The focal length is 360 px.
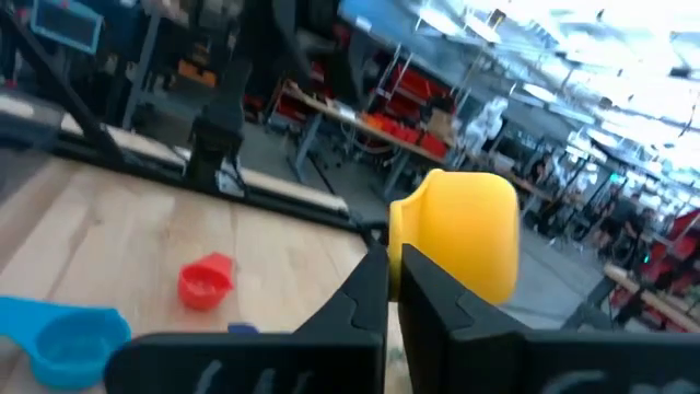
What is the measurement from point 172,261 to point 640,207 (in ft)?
18.128

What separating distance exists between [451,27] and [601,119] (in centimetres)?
236.8

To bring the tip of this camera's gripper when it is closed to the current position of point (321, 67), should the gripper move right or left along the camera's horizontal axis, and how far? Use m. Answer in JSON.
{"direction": "left", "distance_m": 0.039}

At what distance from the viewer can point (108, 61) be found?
2267 mm

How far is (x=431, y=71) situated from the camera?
496.9 centimetres

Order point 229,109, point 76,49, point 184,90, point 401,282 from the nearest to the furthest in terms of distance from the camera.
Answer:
1. point 401,282
2. point 229,109
3. point 76,49
4. point 184,90

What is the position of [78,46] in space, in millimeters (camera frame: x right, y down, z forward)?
(-1591, -885, 2033)

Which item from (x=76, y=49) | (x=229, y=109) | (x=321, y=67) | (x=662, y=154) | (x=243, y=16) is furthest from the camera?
(x=662, y=154)

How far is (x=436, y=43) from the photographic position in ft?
16.321

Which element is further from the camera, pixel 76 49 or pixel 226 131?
pixel 76 49

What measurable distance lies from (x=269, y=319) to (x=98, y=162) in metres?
0.385

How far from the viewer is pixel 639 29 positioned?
3.924m

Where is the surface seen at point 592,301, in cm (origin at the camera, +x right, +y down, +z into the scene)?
(157.9, 67.4, 229.5)

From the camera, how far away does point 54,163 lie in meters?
0.521

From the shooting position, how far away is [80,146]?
1.829ft

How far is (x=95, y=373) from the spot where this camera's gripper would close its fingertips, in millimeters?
297

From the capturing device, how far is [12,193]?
426mm

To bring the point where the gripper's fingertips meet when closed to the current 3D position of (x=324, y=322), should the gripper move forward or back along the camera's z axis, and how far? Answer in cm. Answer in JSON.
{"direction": "back", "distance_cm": 4.8}

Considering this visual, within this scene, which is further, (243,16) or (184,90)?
(184,90)

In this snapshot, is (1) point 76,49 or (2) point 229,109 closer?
(2) point 229,109

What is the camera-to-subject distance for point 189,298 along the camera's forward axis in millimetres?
394

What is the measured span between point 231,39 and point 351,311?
29.0cm

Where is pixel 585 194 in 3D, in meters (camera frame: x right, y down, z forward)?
(3.221, -0.061, 4.821)

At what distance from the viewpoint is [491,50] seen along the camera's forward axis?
5.079 m

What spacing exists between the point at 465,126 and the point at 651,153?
256.9 centimetres

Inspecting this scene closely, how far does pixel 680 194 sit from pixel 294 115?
4.599 metres

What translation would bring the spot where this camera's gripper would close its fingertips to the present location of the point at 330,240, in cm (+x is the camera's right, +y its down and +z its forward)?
(-5.3, 6.6, 61.4)
